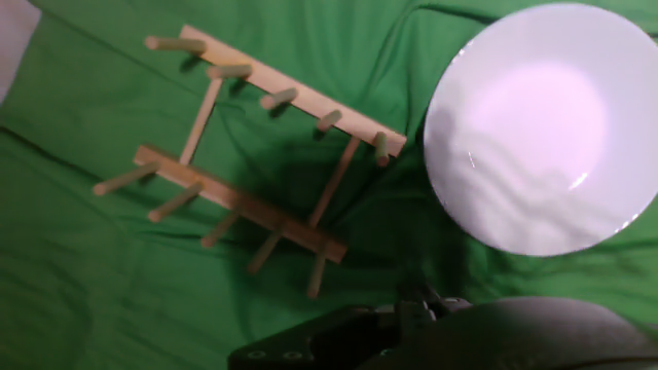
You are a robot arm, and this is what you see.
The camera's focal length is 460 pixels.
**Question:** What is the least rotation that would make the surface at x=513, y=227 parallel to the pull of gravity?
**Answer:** Approximately 69°

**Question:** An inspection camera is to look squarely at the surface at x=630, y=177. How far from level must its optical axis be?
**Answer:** Approximately 65°

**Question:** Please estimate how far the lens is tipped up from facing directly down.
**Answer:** Approximately 14°

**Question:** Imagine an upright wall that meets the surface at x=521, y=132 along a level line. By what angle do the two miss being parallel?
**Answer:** Approximately 89°

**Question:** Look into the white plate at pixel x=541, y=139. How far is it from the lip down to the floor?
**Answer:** Approximately 2 cm

